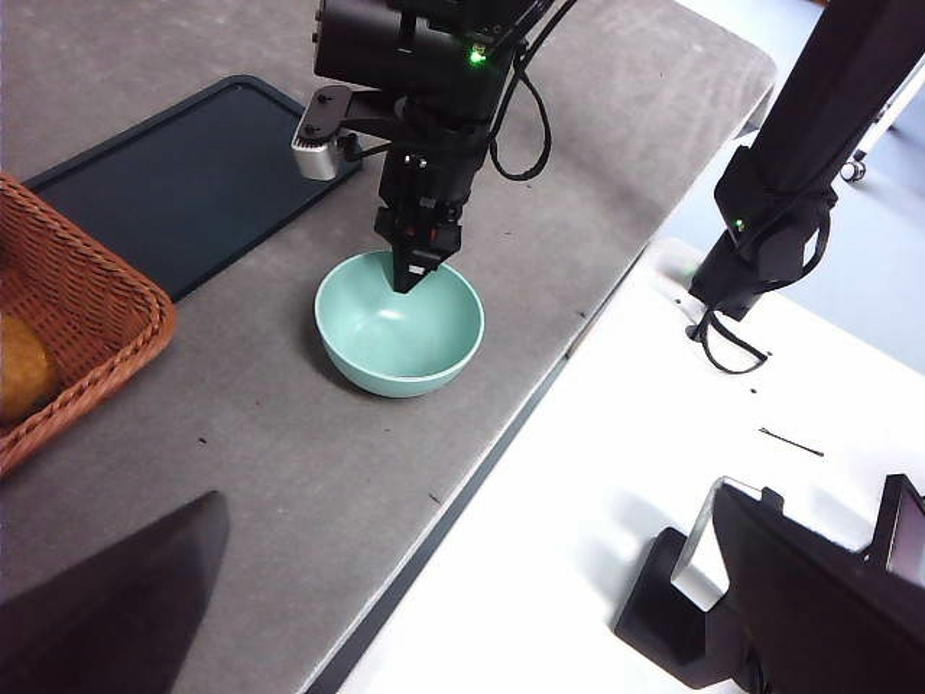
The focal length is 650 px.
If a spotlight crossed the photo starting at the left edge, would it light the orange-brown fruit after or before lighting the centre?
before
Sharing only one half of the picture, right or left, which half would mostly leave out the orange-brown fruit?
right
